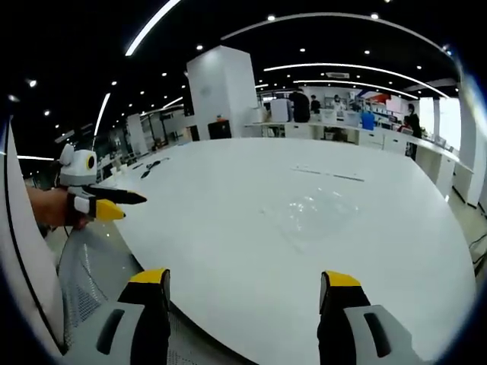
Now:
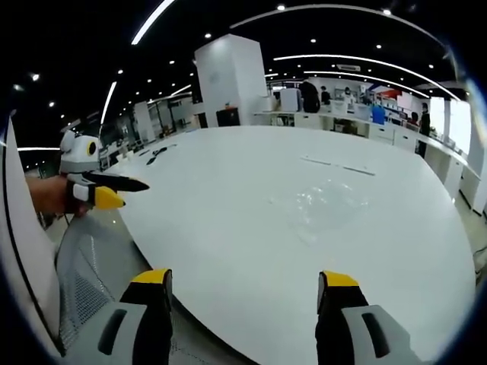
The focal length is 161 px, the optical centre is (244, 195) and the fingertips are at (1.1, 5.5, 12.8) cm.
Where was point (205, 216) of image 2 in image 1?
[200, 227]
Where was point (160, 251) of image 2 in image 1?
[158, 261]
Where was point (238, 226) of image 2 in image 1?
[232, 236]
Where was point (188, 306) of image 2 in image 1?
[187, 312]
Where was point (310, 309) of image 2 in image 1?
[306, 311]
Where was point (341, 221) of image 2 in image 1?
[332, 227]
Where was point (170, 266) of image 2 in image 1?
[168, 267]
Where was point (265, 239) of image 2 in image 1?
[259, 248]
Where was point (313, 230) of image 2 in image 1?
[305, 238]
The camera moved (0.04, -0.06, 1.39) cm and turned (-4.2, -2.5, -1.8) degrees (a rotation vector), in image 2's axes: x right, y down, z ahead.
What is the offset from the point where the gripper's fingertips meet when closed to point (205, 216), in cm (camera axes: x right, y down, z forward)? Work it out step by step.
Same point in image 1: (200, 227)
Lens distortion: small
Without the rotation = (200, 227) rotated by (4.2, 2.5, 1.8) degrees = (207, 213)
Disparity in y = 213 - 216 = -3 px, too small to triangulate
Estimated depth: about 36.7 cm
Right of the camera: about -9.2 cm
Down from the camera: about 4.9 cm
Offset = (right, down, depth) - fingertips = (-9.2, 4.9, 36.7) - (1.1, 5.5, 12.8) = (-10.3, -0.6, 23.9) cm
Is that point where the fingertips would close? no
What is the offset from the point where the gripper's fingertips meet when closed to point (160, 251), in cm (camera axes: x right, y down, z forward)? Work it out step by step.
Same point in image 1: (158, 261)
Lens distortion: too large to triangulate
Estimated depth: about 28.6 cm
Right of the camera: about -17.3 cm
Down from the camera: about 11.6 cm
Offset = (right, down, depth) - fingertips = (-17.3, 11.6, 28.6) - (1.1, 5.5, 12.8) = (-18.4, 6.1, 15.8) cm
Is that point where the fingertips would close? no
